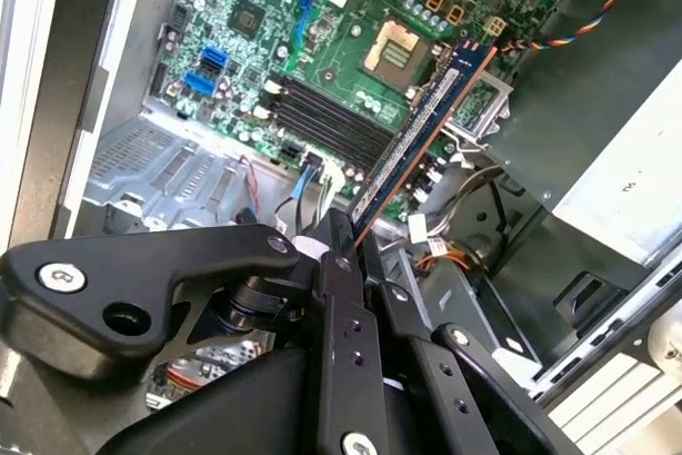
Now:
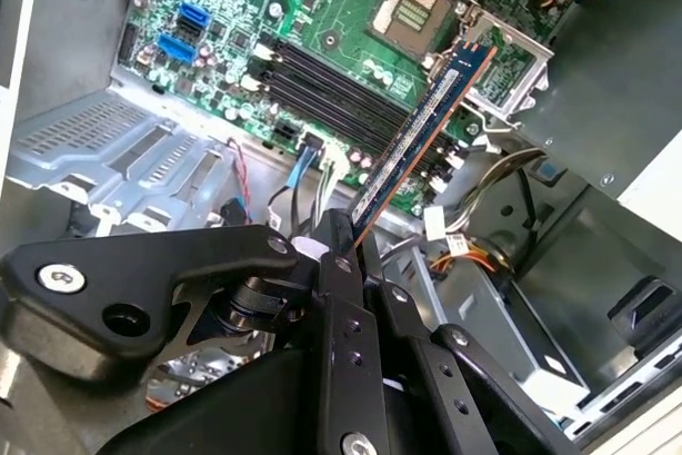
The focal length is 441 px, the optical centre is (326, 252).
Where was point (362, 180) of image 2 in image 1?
[355, 191]
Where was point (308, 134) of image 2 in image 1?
[309, 153]
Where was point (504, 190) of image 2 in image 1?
[479, 199]
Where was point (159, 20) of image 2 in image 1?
[185, 60]
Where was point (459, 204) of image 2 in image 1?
[440, 211]
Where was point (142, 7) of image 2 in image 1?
[172, 50]
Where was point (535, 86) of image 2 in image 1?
[499, 114]
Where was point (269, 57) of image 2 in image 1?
[277, 91]
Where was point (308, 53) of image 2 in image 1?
[309, 87]
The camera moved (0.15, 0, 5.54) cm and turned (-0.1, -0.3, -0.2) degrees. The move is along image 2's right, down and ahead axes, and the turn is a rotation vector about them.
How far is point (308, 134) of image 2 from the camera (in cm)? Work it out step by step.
Same point in image 1: (309, 153)
Lens distortion: small
Corrected for the turn = (309, 153) rotated by (0.1, 0.3, 0.2) degrees = (312, 152)
Parallax in y = 152 − 134 = 18 px
Pixels from centre = 152 − 252 = -100 px
Depth = (focal length × move down − pixels from centre × move ahead) ÷ parallax = (441 × 0 − (-100) × 5.54) ÷ 18 = (0 − (-554)) ÷ 18 = 554 ÷ 18 = 30.8 cm
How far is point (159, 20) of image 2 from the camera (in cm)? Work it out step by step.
Same point in image 1: (185, 60)
Lens distortion: small
Corrected for the turn = (185, 60) rotated by (0.1, 0.3, 0.2) degrees = (188, 59)
Parallax in y = 59 − 20 = 39 px
Pixels from centre = 59 − 252 = -193 px
Depth = (focal length × move down − pixels from centre × move ahead) ÷ parallax = (441 × 0 − (-193) × 5.54) ÷ 39 = (0 − (-1069.22)) ÷ 39 = 1069.22 ÷ 39 = 27.4 cm
